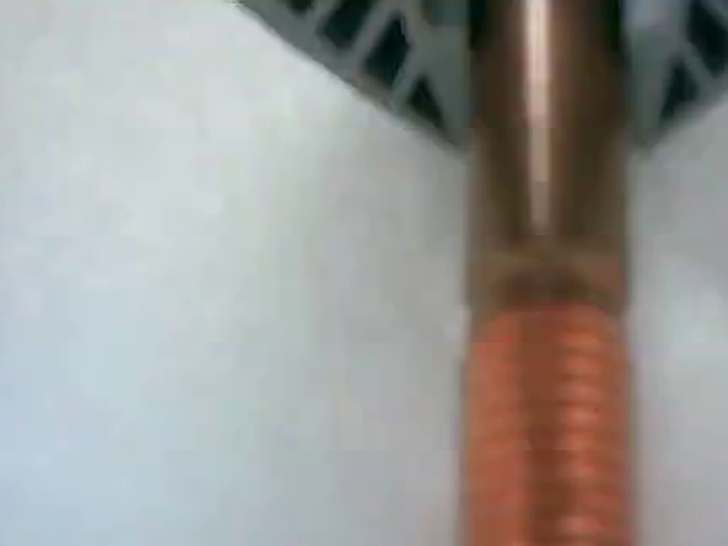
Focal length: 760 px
[request] From where this photo was taken, how far away is the spot at column 254, row 143? Answer in millimetres.
[reply] 107 millimetres
[request] Report the point-to-point distance between the spot at column 712, row 130 and the spot at column 269, row 321. Answer in millimetres.
[reply] 70 millimetres
[request] the depth at the spot at column 712, row 130? Answer in millimetres.
[reply] 101 millimetres
[request] How much is the distance from the spot at column 64, row 136 to the spot at column 128, row 89? Answer in millimetres.
[reply] 13 millimetres
[request] I'm trying to figure out how much farther back the spot at column 37, row 378 is than the spot at column 64, row 136. Any idea? Answer in millimetres.
[reply] 27 millimetres
[request] Checking: how far is the spot at column 128, row 89 from my camera right now? Answer in millimetres.
[reply] 106 millimetres
[request] What's the distance to the spot at column 184, row 168 from the camera position? Answer in millimetres.
[reply] 111 millimetres
[request] In this picture, how far from the camera is the spot at column 269, row 321? Answer in millimetres.
[reply] 125 millimetres
